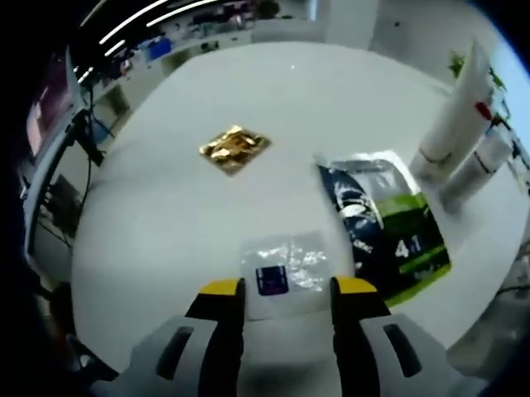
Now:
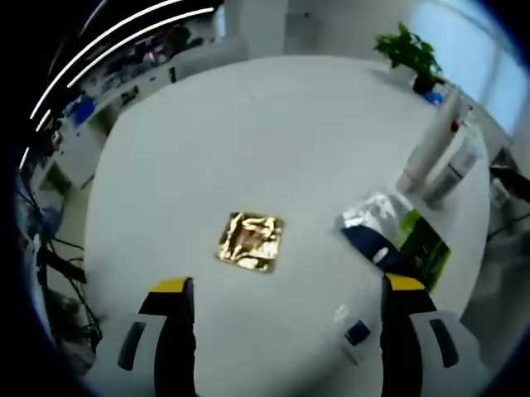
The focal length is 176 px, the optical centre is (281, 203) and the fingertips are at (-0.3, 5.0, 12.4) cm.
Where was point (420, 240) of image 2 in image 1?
[414, 225]
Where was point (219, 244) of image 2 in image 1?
[207, 142]
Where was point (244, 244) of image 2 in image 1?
[224, 144]
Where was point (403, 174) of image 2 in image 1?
[418, 152]
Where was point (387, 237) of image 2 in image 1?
[370, 198]
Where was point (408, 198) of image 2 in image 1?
[417, 181]
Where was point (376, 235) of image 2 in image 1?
[358, 189]
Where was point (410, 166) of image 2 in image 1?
[424, 141]
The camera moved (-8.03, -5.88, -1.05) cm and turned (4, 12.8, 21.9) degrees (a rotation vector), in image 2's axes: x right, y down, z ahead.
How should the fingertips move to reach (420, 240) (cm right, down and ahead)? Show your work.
Same point in image 1: (414, 225)
Lens distortion: too large to triangulate
Estimated depth ≈ 17.1 cm
Right of the camera ≈ 17.8 cm
Down from the camera ≈ 4.7 cm
Offset = (right, down, depth) − fingertips = (17.8, 4.7, 17.1) − (-0.3, 5.0, 12.4) = (18.1, -0.3, 4.7) cm
Would closing now pinch that exact spot? no
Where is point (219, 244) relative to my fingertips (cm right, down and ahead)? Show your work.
Same point in image 1: (207, 142)
Lens distortion: too large to triangulate
Estimated depth ≈ 18.0 cm
Right of the camera ≈ -6.8 cm
Down from the camera ≈ 4.5 cm
Offset = (right, down, depth) − fingertips = (-6.8, 4.5, 18.0) − (-0.3, 5.0, 12.4) = (-6.5, -0.5, 5.6) cm
Would closing now pinch that exact spot? no
